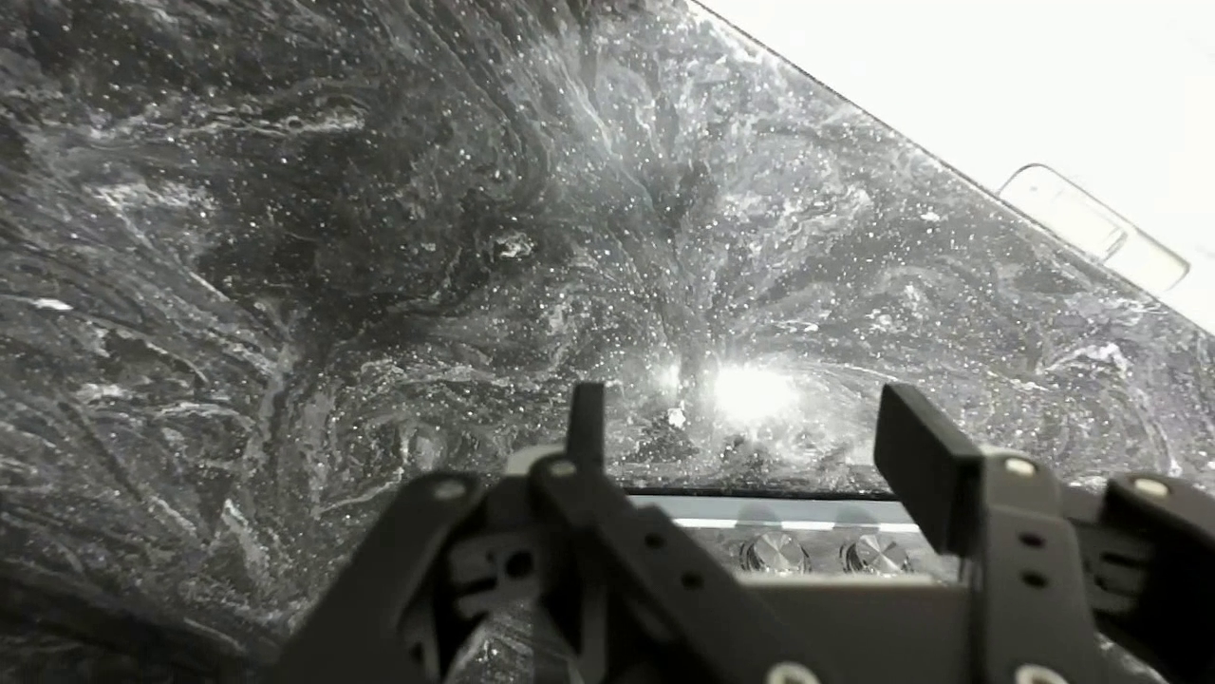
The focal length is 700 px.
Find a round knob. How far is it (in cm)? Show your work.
Location: (774, 554)
Opposite edges: (742, 552), (806, 552)
Span in pixels = 806 - 742 = 64 px
Actual span ≈ 3.6 cm
Depth = focal length * actual span / span in pixels = 700 * 3.6 / 64 = 39.4 cm
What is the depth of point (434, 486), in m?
0.112
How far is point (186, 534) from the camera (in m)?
0.448
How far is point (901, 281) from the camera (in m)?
0.353
